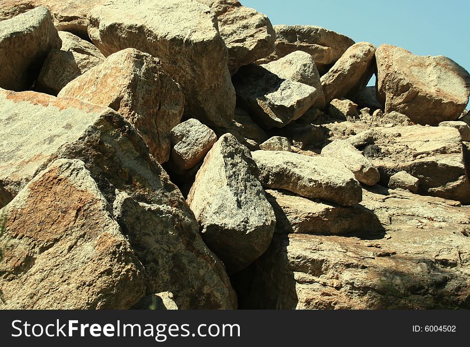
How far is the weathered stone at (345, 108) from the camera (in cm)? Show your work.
Endpoints: (327, 109), (358, 111)
Actual size ≈ 39.5 cm
Size in pixels = √((358 - 327)² + (111 - 109)²) = 31 px
Focal length ≈ 560 px
Depth = focal length × actual size / size in pixels = 560 × 39.5 / 31 = 713.5 cm
